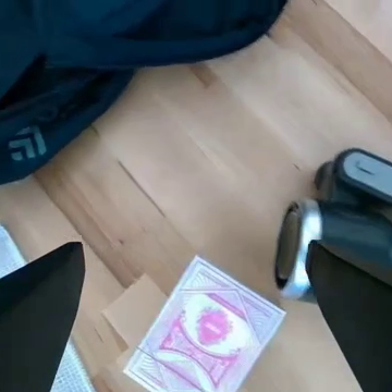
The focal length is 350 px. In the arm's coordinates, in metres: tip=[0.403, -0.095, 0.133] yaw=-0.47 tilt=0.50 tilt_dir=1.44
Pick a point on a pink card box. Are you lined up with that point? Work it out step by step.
Pink card box: at (200, 333)
Where the gripper would land: (217, 245)
Offset right in the picture ≈ -0.010 m
Offset up in the picture ≈ -0.055 m
Picture right, in the arm's axes = (cos(yaw), sin(yaw)) = (cos(-0.47), sin(-0.47)) = (0.892, -0.453)
Picture up, in the arm's axes = (-sin(yaw), cos(yaw)) = (0.453, 0.892)
Move = offset right × picture right + offset up × picture up = -0.010 × (0.892, -0.453) + (-0.055) × (0.453, 0.892) = (-0.034, -0.045) m
Target = tip + move = (0.403, -0.095) + (-0.034, -0.045) = (0.369, -0.140) m
Distance to move = √((-0.034)² + (-0.045)²) = 0.056 m
Lined up (within 0.02 m)? 0.056 ≥ 0.02, so no
